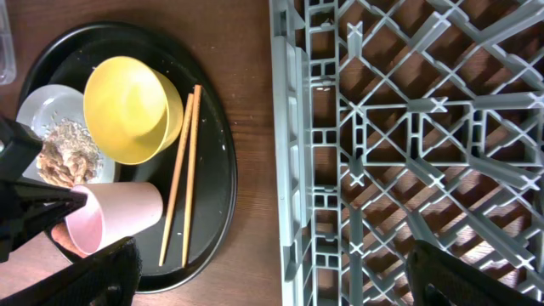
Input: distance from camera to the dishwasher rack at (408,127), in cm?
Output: The dishwasher rack at (408,127) sits 25.8 cm from the camera.
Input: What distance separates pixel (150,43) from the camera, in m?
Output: In this image, the depth of pixel (150,43) is roughly 0.339 m.
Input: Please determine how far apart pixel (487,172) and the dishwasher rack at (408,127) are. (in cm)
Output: As the crow flies, pixel (487,172) to the dishwasher rack at (408,127) is 7.1 cm.
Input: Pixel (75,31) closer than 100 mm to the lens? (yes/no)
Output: No.
